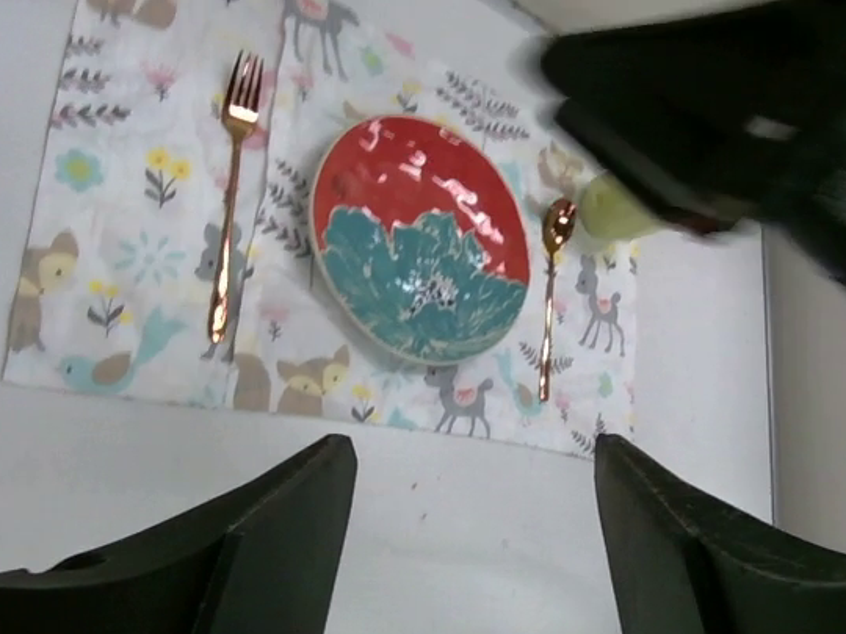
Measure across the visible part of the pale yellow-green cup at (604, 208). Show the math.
Real size ≈ 7.5 cm
Edge pixels: (584, 188), (635, 237)
Size in pixels = √((635 - 584)² + (237 - 188)²) = 71 px
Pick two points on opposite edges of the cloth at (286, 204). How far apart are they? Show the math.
Real size ≈ 55.4 cm
Edge pixels: (43, 173), (632, 248)
Size in pixels = √((632 - 43)² + (248 - 173)²) = 594 px
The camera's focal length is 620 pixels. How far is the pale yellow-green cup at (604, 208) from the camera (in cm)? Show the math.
Distance = focal length × real size / size in pixels = 620 × 7.5 / 71 = 65.5 cm
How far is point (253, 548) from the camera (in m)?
0.088
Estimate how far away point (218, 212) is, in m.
0.432
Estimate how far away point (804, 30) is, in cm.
18.5
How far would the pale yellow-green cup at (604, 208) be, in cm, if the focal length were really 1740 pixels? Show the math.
Distance = focal length × real size / size in pixels = 1740 × 7.5 / 71 = 183.8 cm
